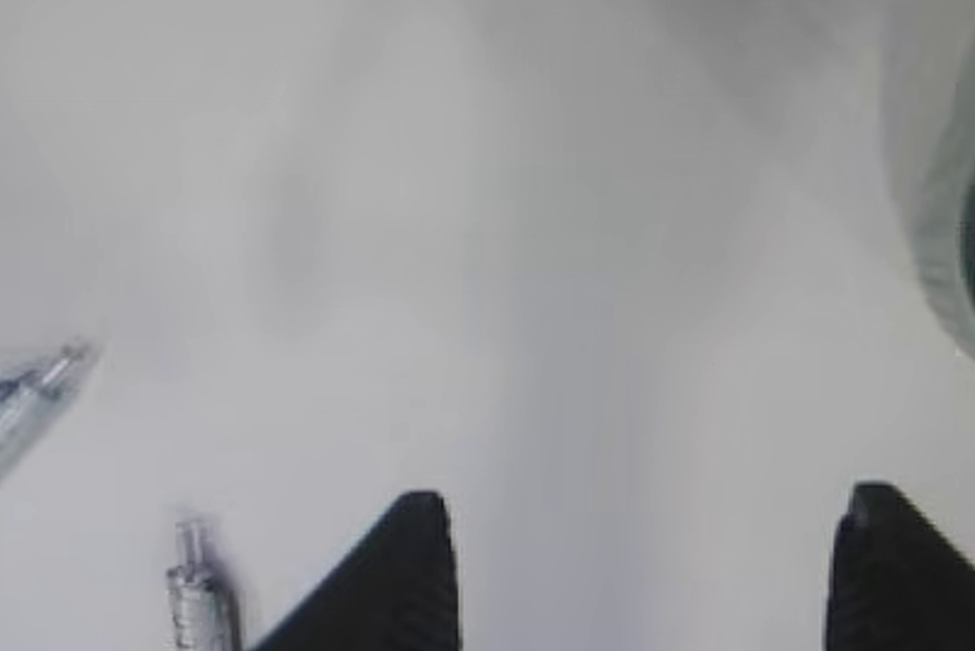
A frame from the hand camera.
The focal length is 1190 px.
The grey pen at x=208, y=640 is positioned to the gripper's left.
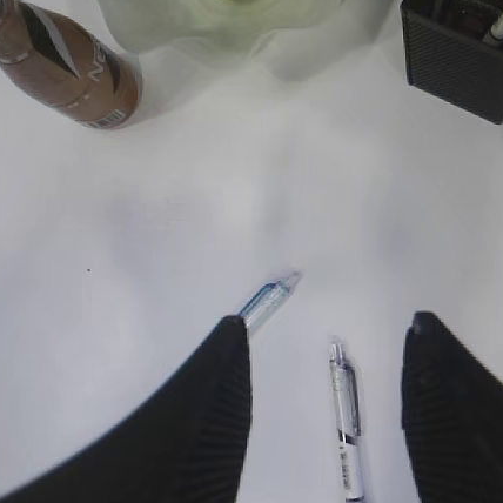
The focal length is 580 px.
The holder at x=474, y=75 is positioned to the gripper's right.
